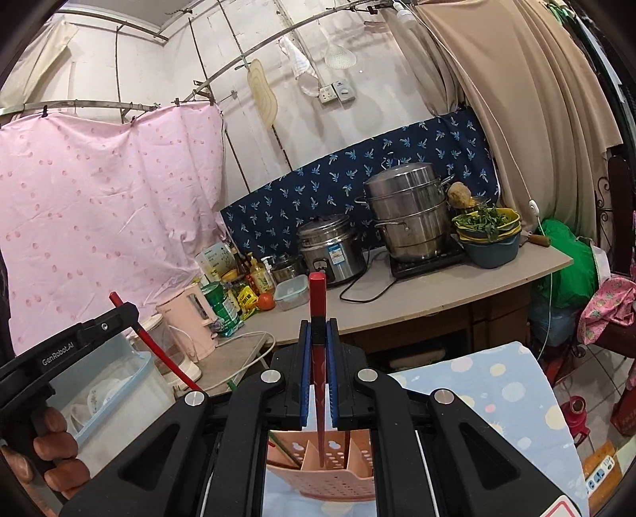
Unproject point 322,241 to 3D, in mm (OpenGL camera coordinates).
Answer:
(13, 101, -962)

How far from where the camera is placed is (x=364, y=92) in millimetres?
1026

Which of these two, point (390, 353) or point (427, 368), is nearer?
point (427, 368)

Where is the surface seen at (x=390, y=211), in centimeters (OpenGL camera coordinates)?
(23.9, 18.6, -78.9)

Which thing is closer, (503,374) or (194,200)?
(503,374)

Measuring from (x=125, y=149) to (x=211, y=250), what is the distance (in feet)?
2.342

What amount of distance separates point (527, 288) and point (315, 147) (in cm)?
116.7

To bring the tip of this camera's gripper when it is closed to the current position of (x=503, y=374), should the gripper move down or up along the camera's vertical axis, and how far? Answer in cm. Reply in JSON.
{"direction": "down", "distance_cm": 17.2}

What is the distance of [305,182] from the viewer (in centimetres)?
115.7

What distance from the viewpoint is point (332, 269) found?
976 mm

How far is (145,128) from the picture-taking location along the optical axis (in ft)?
2.747

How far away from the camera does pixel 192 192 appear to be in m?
1.078

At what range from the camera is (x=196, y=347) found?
0.749 m

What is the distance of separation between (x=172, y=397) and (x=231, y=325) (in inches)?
18.25

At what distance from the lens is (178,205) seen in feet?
3.375

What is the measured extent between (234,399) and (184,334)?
32.06 inches

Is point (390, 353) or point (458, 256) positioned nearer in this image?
point (458, 256)

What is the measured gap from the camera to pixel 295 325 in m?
0.837

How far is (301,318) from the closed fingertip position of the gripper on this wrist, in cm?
75.6

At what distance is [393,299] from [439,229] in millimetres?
295

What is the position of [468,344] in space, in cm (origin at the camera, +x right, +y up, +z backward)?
(57.8, -29.9, -80.2)

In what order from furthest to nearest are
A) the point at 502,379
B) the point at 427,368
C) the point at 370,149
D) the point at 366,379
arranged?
the point at 370,149
the point at 427,368
the point at 502,379
the point at 366,379

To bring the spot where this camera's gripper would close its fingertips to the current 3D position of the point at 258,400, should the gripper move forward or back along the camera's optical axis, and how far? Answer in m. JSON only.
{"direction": "back", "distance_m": 0.066}

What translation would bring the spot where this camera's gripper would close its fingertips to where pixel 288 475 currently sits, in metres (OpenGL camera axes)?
(-0.043, -0.242, -0.111)

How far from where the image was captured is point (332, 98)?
1044 mm

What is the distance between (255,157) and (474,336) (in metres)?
1.387

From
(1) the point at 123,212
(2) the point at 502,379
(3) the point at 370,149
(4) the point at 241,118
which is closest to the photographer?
(2) the point at 502,379
